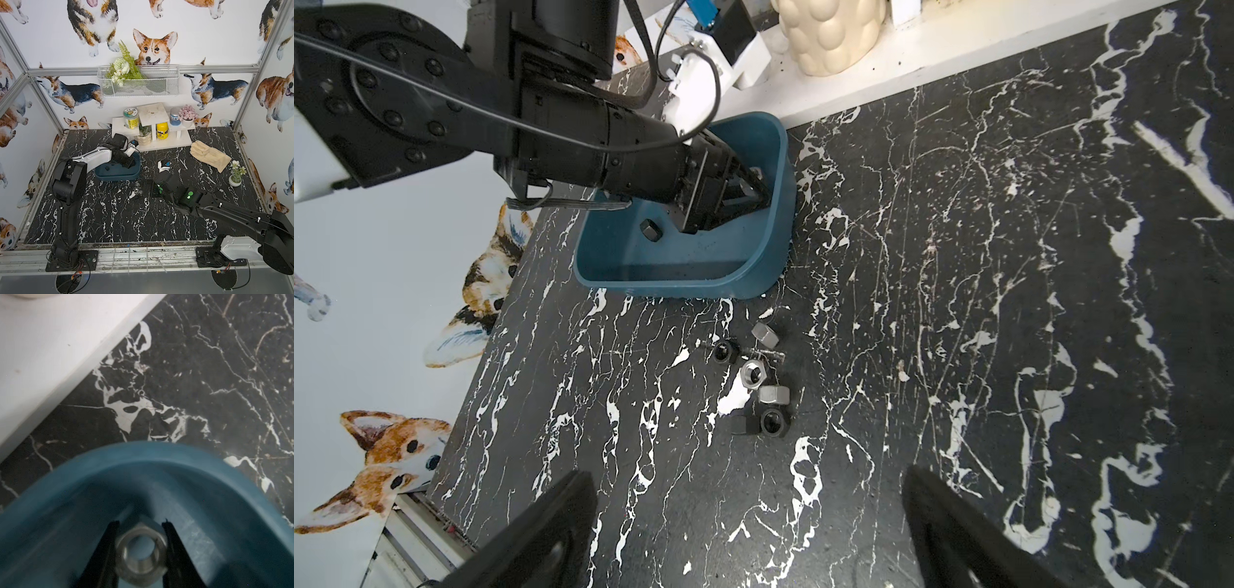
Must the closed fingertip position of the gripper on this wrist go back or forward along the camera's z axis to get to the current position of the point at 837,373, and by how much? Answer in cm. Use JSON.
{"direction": "forward", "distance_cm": 16.5}

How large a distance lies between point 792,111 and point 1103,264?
29.1 cm

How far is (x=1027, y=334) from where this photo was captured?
213mm

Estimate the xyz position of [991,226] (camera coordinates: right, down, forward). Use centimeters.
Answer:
(17.9, -4.9, 24.3)

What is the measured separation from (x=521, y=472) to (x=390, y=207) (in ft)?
1.36

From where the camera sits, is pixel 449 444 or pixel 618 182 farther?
pixel 449 444

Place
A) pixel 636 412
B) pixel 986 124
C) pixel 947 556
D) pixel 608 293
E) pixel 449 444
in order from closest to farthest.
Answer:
pixel 947 556, pixel 986 124, pixel 636 412, pixel 608 293, pixel 449 444

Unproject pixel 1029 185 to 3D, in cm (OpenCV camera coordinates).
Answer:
(20.5, -7.8, 24.0)

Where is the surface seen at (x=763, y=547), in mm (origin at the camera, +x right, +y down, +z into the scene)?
(10, 173, 244)

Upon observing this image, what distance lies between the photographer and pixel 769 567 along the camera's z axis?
0.780 ft

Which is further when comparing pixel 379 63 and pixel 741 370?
pixel 741 370

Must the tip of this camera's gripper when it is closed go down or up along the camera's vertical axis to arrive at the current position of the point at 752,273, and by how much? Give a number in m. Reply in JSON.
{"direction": "up", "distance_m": 0.069}

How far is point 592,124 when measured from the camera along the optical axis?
0.730ft

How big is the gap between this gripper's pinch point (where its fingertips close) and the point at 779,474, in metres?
0.18

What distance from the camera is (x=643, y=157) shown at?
24.6 cm

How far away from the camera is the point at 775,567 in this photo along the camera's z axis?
0.24 metres

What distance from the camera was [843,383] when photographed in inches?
10.07

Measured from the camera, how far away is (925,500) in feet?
0.29

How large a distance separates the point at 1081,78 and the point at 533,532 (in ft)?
1.31

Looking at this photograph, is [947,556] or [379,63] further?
[379,63]

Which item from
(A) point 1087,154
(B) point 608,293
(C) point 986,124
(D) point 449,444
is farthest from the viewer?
(D) point 449,444

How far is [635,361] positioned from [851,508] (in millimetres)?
250

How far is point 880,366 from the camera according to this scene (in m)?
0.25

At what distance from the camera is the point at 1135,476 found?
0.17 m

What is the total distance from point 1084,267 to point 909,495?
215 mm

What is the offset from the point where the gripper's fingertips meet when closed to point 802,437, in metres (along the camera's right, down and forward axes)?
(0.040, 0.051, 0.161)

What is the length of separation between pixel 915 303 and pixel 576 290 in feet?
1.39
